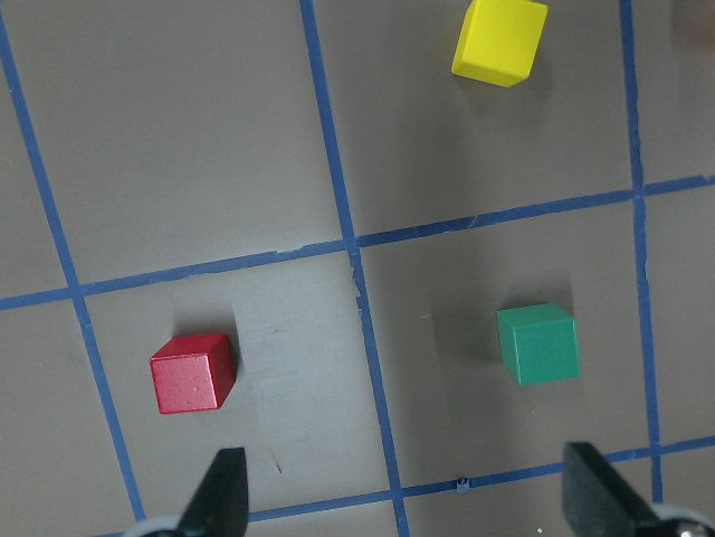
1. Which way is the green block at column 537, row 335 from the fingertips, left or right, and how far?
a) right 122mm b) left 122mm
a
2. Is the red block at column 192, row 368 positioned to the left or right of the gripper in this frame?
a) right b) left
b
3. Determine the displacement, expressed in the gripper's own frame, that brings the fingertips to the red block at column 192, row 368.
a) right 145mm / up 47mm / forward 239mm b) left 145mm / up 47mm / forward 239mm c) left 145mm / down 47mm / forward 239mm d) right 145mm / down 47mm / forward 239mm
c
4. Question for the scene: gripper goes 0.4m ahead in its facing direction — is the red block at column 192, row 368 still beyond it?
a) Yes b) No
b
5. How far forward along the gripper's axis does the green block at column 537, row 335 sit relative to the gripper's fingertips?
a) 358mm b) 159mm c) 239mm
c
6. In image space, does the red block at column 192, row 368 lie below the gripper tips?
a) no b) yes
a
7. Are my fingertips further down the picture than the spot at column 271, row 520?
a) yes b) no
b
